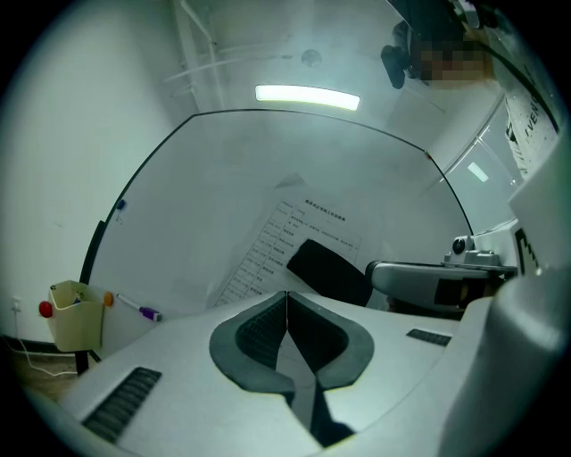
<question>From the camera, how far is the point at (363, 339) in mm? Number only.</question>
<answer>49</answer>
<question>How much distance separates the camera from the point at (204, 209) in mm? Number only.</question>
<answer>218</answer>
<question>Of the point at (251, 324) and the point at (261, 174), which sits deeper in the scene?</question>
<answer>point at (261, 174)</answer>
<question>Please tell me whether the point at (242, 200) or the point at (225, 322) is farther from the camera.</question>
<answer>point at (242, 200)</answer>
